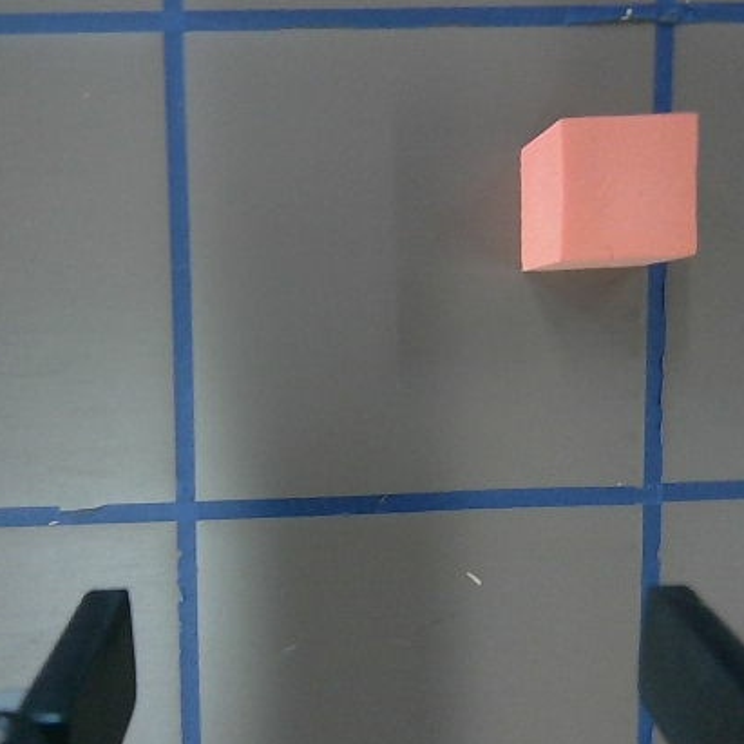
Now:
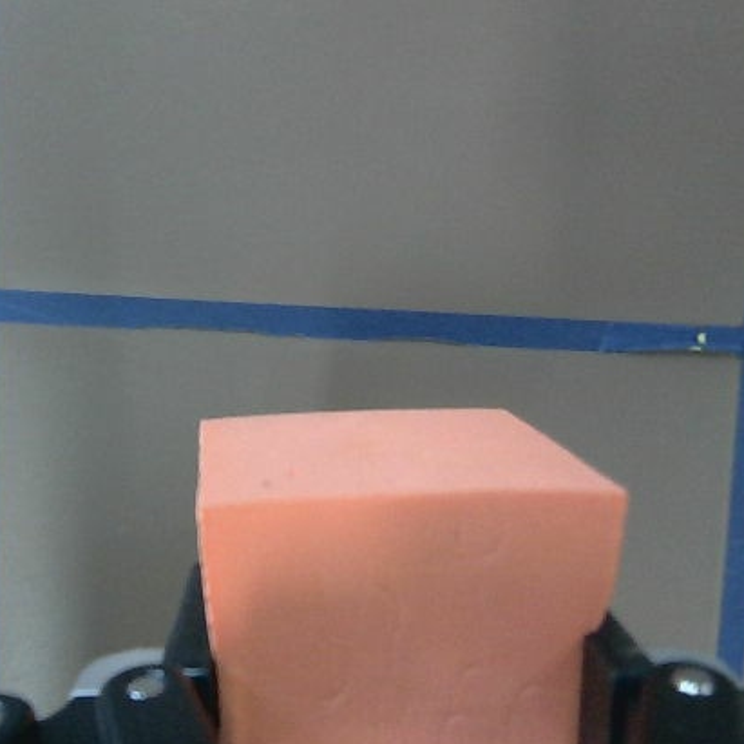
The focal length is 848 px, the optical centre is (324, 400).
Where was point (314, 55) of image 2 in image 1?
out of view
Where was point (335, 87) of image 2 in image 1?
out of view
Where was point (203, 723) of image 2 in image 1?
on the gripper
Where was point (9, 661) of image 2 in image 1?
[199, 256]
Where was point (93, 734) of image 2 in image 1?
on the gripper
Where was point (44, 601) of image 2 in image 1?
[219, 215]
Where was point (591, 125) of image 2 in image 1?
out of view
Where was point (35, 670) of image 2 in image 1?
[216, 261]
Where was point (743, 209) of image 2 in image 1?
out of view
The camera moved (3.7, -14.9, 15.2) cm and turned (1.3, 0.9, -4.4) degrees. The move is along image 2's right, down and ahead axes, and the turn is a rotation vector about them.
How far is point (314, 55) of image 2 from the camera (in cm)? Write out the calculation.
Match in image 1: out of view, so can't triangulate
Depth by eye: about 25.5 cm
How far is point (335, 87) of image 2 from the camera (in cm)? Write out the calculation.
Match in image 1: out of view, so can't triangulate
Depth by eye: about 25.6 cm
